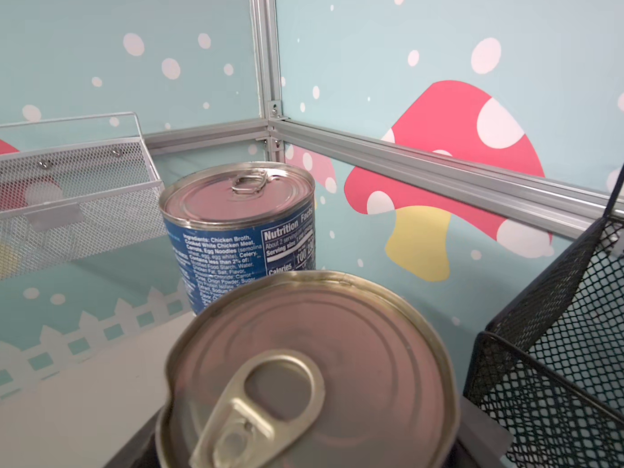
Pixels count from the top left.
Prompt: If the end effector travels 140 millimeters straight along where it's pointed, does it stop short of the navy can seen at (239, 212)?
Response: Nope.

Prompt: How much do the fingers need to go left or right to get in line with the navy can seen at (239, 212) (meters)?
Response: Left by 0.030 meters.

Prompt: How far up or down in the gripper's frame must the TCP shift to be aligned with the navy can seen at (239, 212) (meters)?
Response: Up by 0.037 meters.

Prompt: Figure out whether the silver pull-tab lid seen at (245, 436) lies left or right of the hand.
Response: Left.

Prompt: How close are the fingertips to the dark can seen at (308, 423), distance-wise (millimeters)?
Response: About 35 millimeters.

